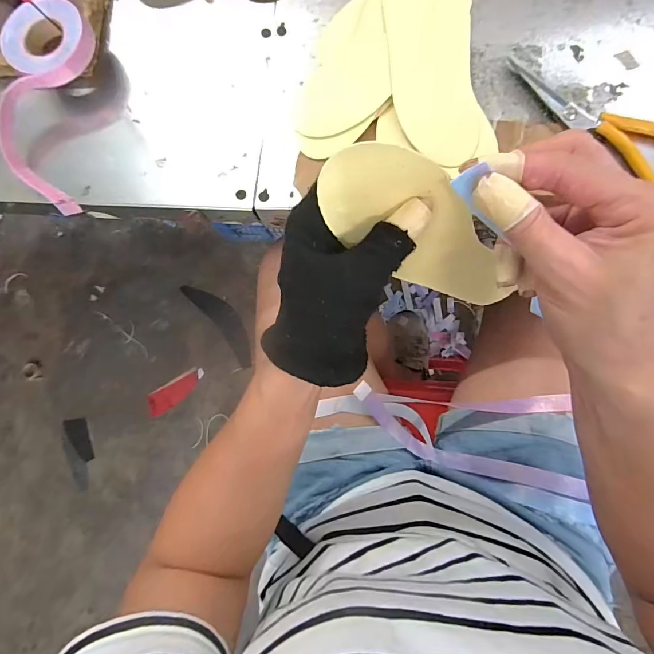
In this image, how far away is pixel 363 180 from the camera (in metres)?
0.181

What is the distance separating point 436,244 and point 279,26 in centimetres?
31.2

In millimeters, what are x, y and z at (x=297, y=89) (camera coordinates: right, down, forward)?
(-28, -231, 359)

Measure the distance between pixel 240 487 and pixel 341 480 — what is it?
7.08 inches

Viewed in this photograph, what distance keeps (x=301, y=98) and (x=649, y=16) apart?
32.2cm

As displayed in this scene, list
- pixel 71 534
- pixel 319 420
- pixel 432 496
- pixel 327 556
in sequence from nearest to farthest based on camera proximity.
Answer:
pixel 327 556 → pixel 432 496 → pixel 319 420 → pixel 71 534

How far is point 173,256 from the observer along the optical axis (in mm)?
1112

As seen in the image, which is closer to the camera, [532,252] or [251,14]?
[532,252]

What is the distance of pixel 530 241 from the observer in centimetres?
17.0

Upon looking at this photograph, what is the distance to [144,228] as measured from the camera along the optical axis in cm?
112.5

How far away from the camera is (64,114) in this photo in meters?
0.393

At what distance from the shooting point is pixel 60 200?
14.60 inches

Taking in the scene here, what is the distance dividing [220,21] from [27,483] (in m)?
1.249

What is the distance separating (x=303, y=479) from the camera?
43.0cm

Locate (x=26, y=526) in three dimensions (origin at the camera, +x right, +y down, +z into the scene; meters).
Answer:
(-0.823, 0.539, 1.136)

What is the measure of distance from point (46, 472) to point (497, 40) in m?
1.353

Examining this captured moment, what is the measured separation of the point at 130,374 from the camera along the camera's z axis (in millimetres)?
1124

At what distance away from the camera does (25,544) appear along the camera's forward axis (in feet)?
3.736

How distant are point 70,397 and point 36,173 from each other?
91.4cm

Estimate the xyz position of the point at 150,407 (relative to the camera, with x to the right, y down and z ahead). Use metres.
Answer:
(-0.489, 0.217, 1.119)

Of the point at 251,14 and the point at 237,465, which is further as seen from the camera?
the point at 251,14

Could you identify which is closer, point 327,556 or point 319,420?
point 327,556

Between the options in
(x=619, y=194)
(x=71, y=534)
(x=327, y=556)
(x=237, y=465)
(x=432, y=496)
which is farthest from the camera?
(x=71, y=534)
